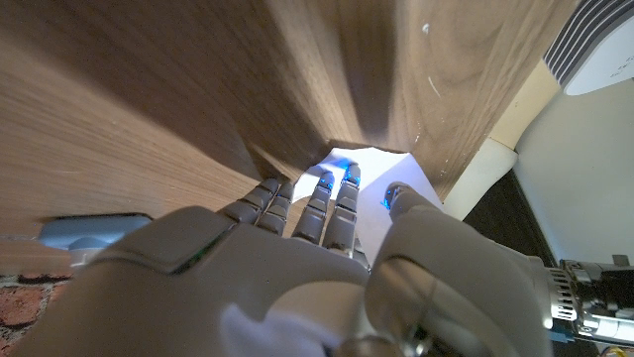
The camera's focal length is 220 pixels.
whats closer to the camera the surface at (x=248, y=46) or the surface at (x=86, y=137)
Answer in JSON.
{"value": "surface at (x=248, y=46)"}
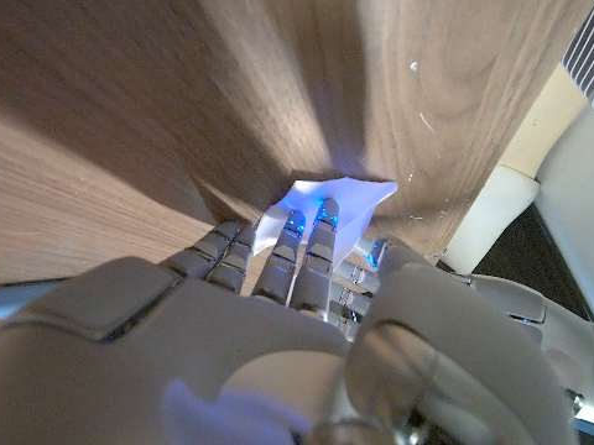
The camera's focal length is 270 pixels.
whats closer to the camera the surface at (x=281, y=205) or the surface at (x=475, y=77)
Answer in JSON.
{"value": "surface at (x=475, y=77)"}
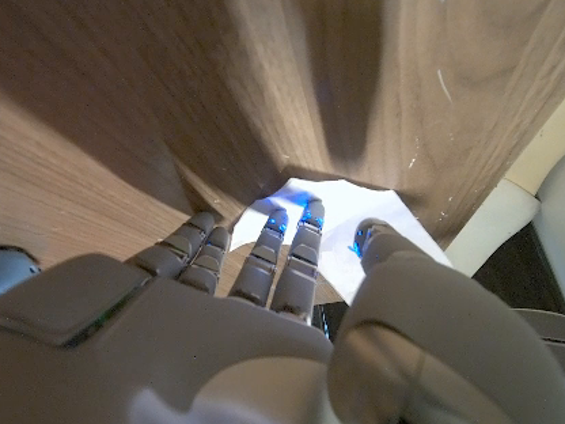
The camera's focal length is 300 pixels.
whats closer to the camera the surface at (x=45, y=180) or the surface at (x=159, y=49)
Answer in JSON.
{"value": "surface at (x=159, y=49)"}
